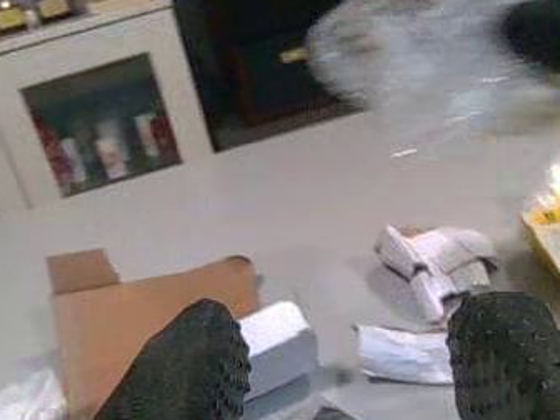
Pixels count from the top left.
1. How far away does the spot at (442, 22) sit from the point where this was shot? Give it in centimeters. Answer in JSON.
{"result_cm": 27.4}
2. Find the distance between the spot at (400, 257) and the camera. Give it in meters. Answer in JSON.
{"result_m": 0.460}
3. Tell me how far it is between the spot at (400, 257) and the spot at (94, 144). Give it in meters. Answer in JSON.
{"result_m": 0.961}
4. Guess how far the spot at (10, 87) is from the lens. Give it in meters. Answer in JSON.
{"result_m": 1.178}
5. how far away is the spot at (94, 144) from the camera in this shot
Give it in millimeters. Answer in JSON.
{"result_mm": 1304}
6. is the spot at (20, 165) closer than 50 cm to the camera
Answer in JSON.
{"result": false}
